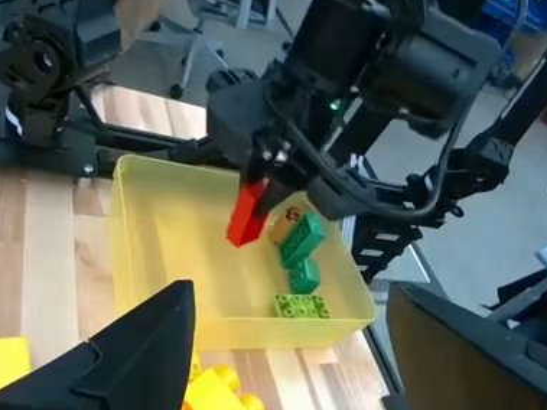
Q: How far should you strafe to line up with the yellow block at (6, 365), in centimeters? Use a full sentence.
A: The arm's lateral step to align the jaws with the yellow block at (6, 365) is 17.9 centimeters to the left.
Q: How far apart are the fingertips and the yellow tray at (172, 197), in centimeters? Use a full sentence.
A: Measured at the fingertips, my distance to the yellow tray at (172, 197) is 43.5 centimeters.
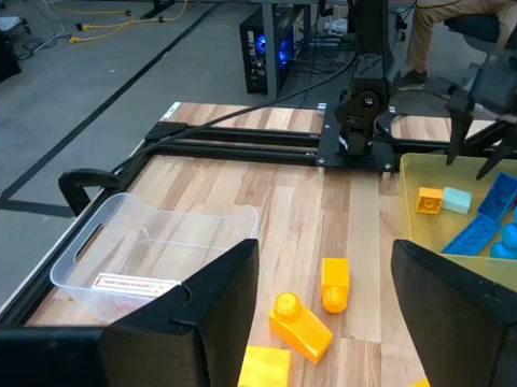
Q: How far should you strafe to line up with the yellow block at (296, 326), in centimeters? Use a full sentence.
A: The arm's lateral step to align the jaws with the yellow block at (296, 326) is 1.1 centimeters to the left.
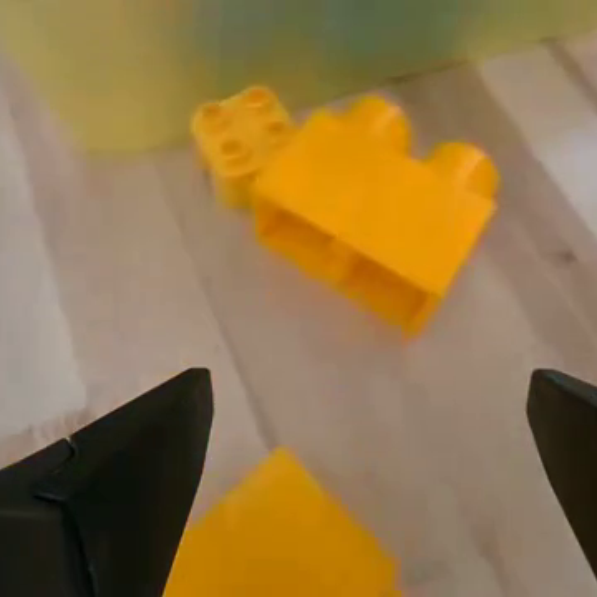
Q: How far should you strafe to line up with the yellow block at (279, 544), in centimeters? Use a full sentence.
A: The arm's lateral step to align the jaws with the yellow block at (279, 544) is 2.1 centimeters to the left.
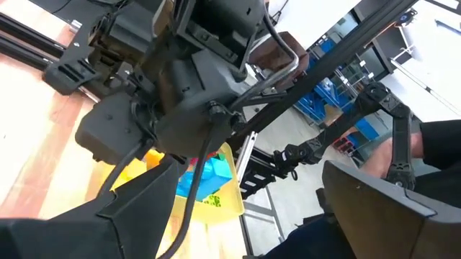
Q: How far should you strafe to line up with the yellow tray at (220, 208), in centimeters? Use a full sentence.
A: The arm's lateral step to align the jaws with the yellow tray at (220, 208) is 3.2 centimeters to the left.
